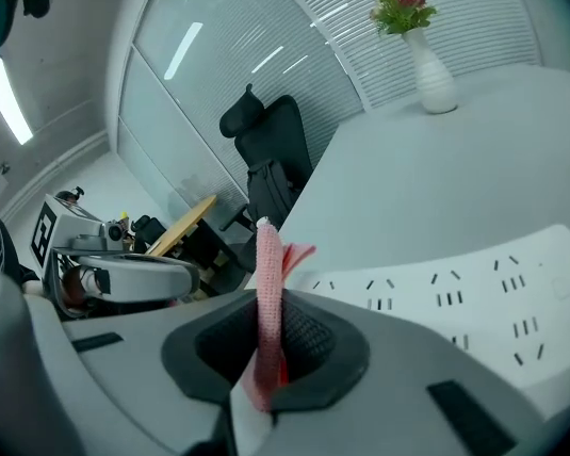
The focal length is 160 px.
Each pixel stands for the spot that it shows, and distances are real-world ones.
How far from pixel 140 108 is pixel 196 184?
1223 mm

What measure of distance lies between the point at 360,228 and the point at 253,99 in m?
0.75

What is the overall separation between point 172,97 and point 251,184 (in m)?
1.19

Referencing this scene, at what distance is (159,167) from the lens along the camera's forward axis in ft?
5.90

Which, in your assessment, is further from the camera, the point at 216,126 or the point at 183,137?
the point at 183,137

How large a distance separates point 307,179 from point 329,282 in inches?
29.62

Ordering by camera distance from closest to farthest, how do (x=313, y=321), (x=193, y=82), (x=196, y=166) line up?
1. (x=313, y=321)
2. (x=193, y=82)
3. (x=196, y=166)

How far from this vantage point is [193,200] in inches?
78.32

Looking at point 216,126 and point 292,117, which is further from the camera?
point 216,126

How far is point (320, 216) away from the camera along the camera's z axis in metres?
0.25

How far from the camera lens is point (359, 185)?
0.25m

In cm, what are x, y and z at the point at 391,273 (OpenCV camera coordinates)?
(7.8, 3.4, 10.6)

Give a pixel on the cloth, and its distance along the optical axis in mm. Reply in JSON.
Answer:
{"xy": [267, 294], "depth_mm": 94}

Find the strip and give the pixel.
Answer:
(468,290)

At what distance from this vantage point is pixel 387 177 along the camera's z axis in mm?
224

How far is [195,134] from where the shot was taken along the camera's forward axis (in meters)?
1.17

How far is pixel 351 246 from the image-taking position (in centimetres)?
17.7

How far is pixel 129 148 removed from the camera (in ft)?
5.89

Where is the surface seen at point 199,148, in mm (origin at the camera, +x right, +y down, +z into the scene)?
(-803, -743, 1276)
